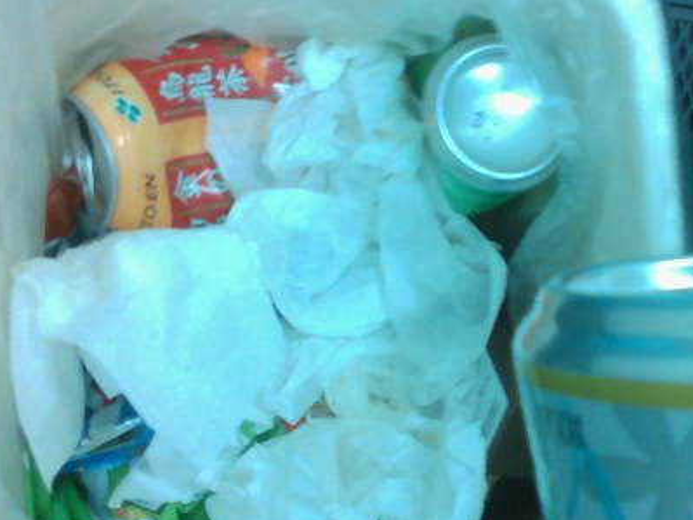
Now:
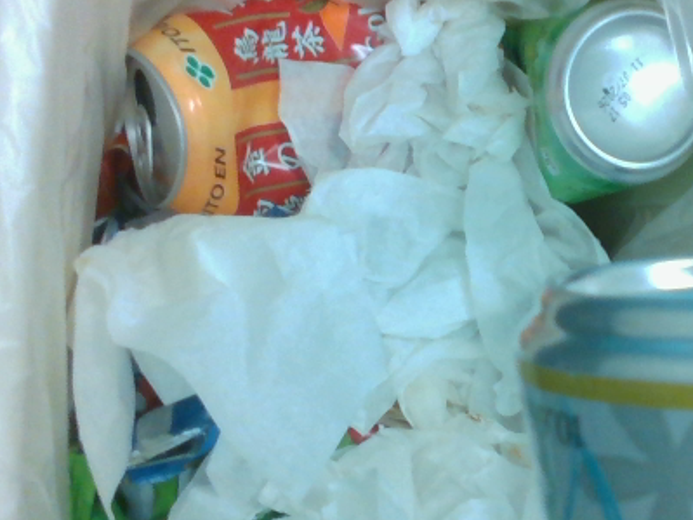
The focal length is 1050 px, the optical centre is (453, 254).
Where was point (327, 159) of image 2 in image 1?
[253, 182]
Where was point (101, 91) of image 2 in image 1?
[41, 129]
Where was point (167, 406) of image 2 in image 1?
[113, 399]
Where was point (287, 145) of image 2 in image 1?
[215, 171]
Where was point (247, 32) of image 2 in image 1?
[172, 75]
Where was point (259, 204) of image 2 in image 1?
[193, 222]
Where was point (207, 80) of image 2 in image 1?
[135, 117]
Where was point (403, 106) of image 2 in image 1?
[316, 134]
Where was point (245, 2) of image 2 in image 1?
[170, 50]
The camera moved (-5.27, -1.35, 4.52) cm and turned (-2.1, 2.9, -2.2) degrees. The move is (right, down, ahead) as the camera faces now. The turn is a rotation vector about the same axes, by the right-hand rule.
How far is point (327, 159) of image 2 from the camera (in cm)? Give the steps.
Match in image 1: (253, 182)
Lens distortion: small
With the camera's turn undone = (253, 182) rotated by (2.1, -2.9, 2.2) degrees = (200, 133)
Shift in x = 200 − 327 = -127 px
Pixels from centre = 200 − 453 = -253 px
Depth = (focal length × move right − pixels from centre × move ahead) / shift = (1050 × (-5.27) − (-253) × 4.52) / (-127) = (-5533.5 − (-1143.56)) / (-127) = -4389.94 / (-127) = 34.6 cm
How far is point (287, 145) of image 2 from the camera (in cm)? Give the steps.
Match in image 1: (215, 171)
Lens distortion: small
With the camera's turn undone = (215, 171) rotated by (2.1, -2.9, 2.2) degrees = (162, 121)
Shift in x = 162 − 287 = -125 px
Pixels from centre = 162 − 453 = -291 px
Depth = (focal length × move right − pixels from centre × move ahead) / shift = (1050 × (-5.27) − (-291) × 4.52) / (-125) = (-5533.5 − (-1315.32)) / (-125) = -4218.18 / (-125) = 33.7 cm
